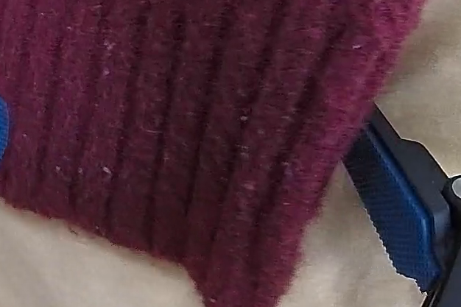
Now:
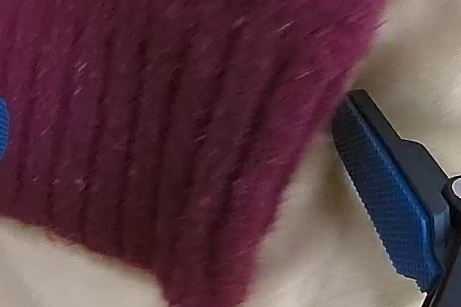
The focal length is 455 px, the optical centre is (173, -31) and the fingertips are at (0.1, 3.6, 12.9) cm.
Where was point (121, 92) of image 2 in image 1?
[155, 71]
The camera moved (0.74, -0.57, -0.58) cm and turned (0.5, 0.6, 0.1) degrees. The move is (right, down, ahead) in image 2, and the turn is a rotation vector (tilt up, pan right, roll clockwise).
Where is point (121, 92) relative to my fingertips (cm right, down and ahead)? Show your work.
Match in image 1: (155, 71)
Lens distortion: small
Without the rotation = (155, 71) rotated by (-0.5, -0.6, -0.1) degrees = (150, 75)
Shift in x = 150 - 121 = 29 px
Pixels from centre = 150 - 173 = -23 px
Depth = (focal length · move right - pixels from centre · move ahead) / shift = (455 · 0.74 - (-23) · (-0.58)) / 29 = (336.7 - 13.34) / 29 = 323.36 / 29 = 11.2 cm
Right of the camera = (x - centre x) · depth / focal length = (121 - 173) · 11.2 / 455 = -1.3 cm
Down from the camera = (y - centre y) · depth / focal length = (92 - (-31)) · 11.2 / 455 = 3.0 cm
From the fingertips = (right, down, depth) - fingertips = (-1.3, 3.0, 11.2) - (0.1, 3.6, 12.9) = (-1.4, -0.6, -1.7) cm
Would the fingertips close on that exact spot? yes
